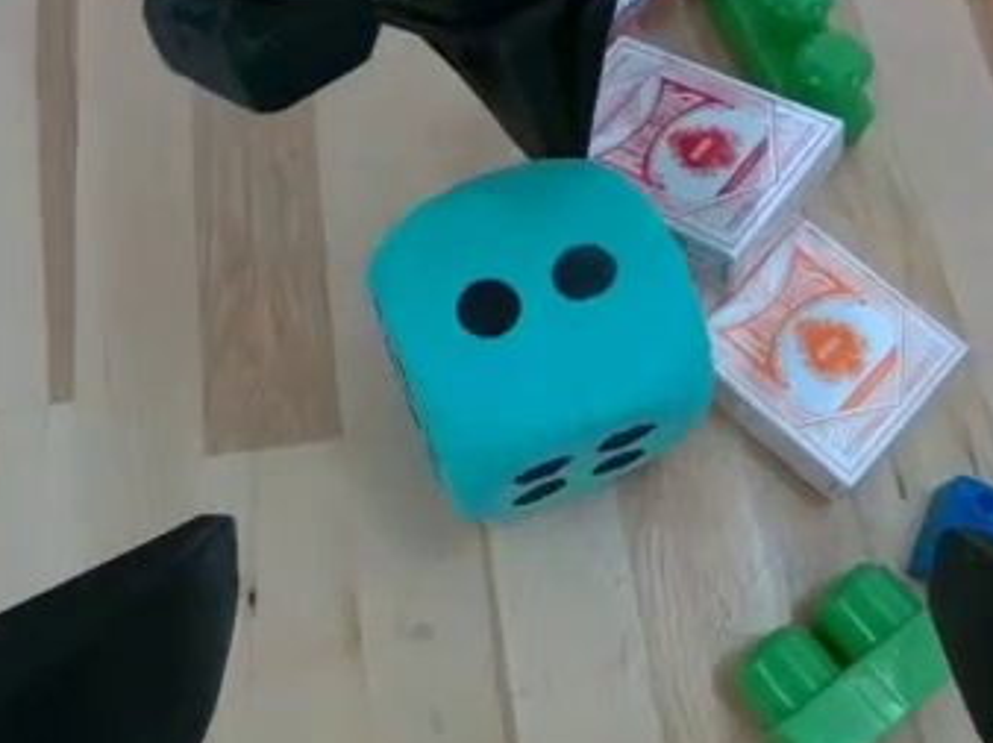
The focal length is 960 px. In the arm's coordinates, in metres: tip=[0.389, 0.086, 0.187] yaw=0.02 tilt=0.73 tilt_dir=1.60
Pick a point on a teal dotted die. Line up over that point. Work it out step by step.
Teal dotted die: at (530, 274)
Where the gripper would land: (542, 695)
Offset right in the picture ≈ -0.005 m
Offset up in the picture ≈ 0.100 m
Picture right, in the arm's axes = (cos(yaw), sin(yaw)) = (cos(0.02), sin(0.02)) = (1.000, 0.020)
Picture up, in the arm's axes = (-sin(yaw), cos(yaw)) = (-0.020, 1.000)
Move = offset right * picture right + offset up * picture up = -0.005 * (1.000, 0.020) + 0.100 * (-0.020, 1.000) = (-0.007, 0.100) m
Target = tip + move = (0.389, 0.086) + (-0.007, 0.100) = (0.382, 0.186) m
Distance to move = sqrt((-0.007)^2 + 0.100^2) = 0.100 m
Lined up before moving (within 0.02 m)? 0.100 >= 0.02, so no
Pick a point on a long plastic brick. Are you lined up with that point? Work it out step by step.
Long plastic brick: at (973, 506)
Where the gripper would land: (542, 695)
Offset right in the picture ≈ 0.131 m
Offset up in the picture ≈ 0.054 m
Picture right, in the arm's axes = (cos(yaw), sin(yaw)) = (cos(0.02), sin(0.02)) = (1.000, 0.020)
Picture up, in the arm's axes = (-sin(yaw), cos(yaw)) = (-0.020, 1.000)
Move = offset right * picture right + offset up * picture up = 0.131 * (1.000, 0.020) + 0.054 * (-0.020, 1.000) = (0.130, 0.057) m
Target = tip + move = (0.389, 0.086) + (0.130, 0.057) = (0.519, 0.143) m
Distance to move = sqrt(0.130^2 + 0.057^2) = 0.142 m
Lined up (within 0.02 m)? 0.142 >= 0.02, so no
